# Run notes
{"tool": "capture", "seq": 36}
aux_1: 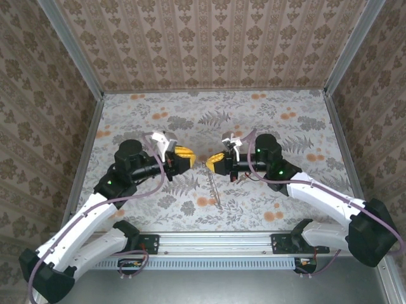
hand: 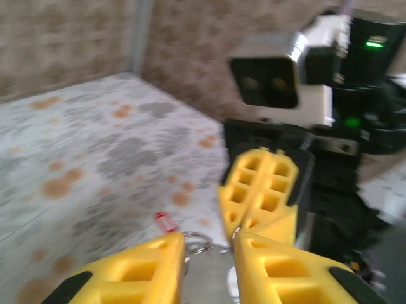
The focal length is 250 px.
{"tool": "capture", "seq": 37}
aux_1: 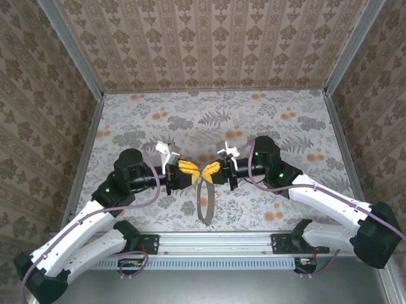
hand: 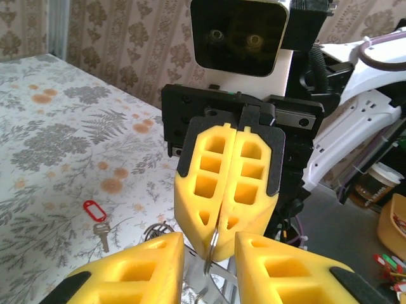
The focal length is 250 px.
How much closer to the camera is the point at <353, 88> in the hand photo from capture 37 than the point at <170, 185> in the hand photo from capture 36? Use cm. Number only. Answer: 22.2
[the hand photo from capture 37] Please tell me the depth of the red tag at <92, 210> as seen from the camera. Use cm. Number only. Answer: 41.1
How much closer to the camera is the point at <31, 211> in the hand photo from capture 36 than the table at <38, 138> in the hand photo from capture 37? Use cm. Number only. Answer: 10.6
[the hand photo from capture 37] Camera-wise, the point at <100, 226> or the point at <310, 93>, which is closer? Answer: point at <310, 93>
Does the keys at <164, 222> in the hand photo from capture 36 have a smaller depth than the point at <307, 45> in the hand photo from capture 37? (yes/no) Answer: no
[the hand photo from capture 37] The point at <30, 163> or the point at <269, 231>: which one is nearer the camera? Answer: point at <30, 163>
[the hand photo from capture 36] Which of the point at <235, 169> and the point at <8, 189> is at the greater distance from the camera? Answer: point at <8, 189>
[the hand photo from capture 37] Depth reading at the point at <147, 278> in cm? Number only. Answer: 7.1
